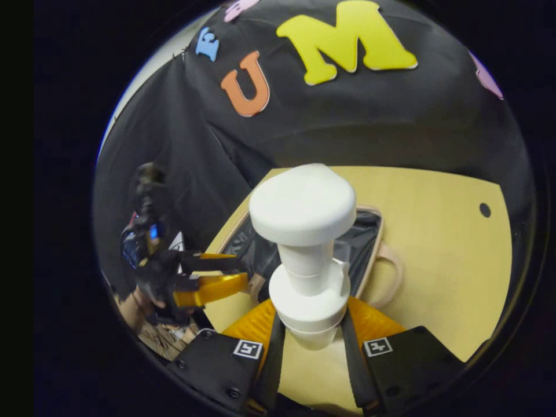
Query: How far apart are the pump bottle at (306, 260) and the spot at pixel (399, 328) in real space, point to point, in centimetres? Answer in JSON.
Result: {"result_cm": 8}
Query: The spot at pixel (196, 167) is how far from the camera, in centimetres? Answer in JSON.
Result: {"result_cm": 82}
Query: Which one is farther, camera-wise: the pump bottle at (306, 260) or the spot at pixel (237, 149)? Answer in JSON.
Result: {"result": "spot at pixel (237, 149)"}
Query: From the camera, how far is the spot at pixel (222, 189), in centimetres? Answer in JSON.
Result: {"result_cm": 91}
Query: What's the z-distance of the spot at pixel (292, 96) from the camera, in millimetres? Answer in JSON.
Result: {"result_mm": 539}
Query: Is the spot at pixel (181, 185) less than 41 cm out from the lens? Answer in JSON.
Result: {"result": false}
